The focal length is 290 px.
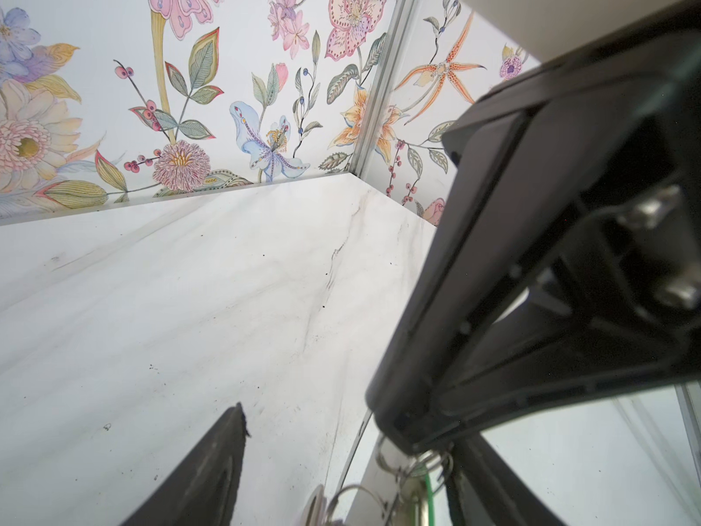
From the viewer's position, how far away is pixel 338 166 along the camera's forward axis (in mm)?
795

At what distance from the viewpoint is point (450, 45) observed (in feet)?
2.037

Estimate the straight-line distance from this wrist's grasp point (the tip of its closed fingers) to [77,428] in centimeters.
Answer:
23.1

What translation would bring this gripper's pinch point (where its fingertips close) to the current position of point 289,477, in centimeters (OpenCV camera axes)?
(-4.3, 10.3, 13.1)

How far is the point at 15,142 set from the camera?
0.321 meters

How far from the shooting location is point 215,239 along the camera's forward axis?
1.341 feet

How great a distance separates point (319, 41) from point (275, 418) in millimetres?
591

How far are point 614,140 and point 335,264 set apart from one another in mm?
407

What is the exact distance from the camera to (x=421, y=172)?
74.0 cm

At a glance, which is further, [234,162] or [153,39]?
[234,162]

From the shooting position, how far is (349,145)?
0.779 meters

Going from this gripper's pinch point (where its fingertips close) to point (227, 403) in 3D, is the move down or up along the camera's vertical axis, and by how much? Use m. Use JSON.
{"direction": "down", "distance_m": 0.064}

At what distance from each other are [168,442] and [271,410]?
3.06 inches

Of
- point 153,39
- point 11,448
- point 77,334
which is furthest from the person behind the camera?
point 153,39

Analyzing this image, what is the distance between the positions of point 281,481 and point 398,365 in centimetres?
20.7

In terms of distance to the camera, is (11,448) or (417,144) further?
(417,144)

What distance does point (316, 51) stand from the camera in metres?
0.553

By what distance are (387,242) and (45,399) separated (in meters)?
0.464

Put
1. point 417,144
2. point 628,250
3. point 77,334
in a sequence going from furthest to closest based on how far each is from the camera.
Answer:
point 417,144 → point 77,334 → point 628,250

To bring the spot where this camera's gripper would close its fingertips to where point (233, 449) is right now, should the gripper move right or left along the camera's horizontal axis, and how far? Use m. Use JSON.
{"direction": "left", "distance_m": 0.030}

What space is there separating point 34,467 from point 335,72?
0.679 metres

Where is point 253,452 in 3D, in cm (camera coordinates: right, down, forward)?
(-7.6, 13.8, 23.2)

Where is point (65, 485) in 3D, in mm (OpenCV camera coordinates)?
(-182, 133, 185)

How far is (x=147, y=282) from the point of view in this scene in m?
0.320

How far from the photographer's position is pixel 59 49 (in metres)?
0.308

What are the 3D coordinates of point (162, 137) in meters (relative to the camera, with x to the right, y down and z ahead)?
(-0.285, -0.178, 0.432)

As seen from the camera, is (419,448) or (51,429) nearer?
(419,448)
